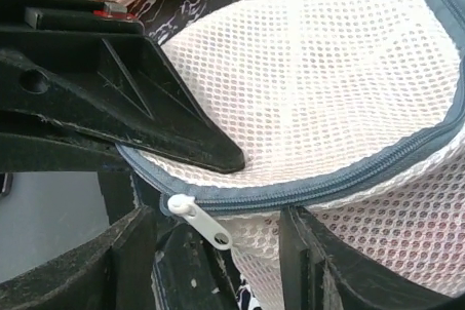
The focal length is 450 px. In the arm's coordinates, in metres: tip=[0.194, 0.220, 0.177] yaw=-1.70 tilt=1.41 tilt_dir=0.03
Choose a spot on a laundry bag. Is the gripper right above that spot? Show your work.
Laundry bag: pixel (359, 73)
Spot straight below the gripper: (223, 216)
Gap right in the image ≈ 0.035 m
Gap up in the image ≈ 0.071 m
Image right, in the arm's axes = (cos(yaw), sin(yaw)) = (cos(-1.70), sin(-1.70)) = (-0.129, -0.992)
Image up, in the arm's axes = (-sin(yaw), cos(yaw)) = (0.992, -0.129)
Move = gap right * image right + gap up * image up = 0.035 * (-0.129, -0.992) + 0.071 * (0.992, -0.129) = (0.066, -0.044) m
Target = tip + move = (0.194, 0.220) + (0.066, -0.044) = (0.260, 0.176) m
Length of the move = sqrt(0.066^2 + (-0.044)^2) = 0.079 m
Lined up (within 0.02 m)? 0.079 >= 0.02, so no
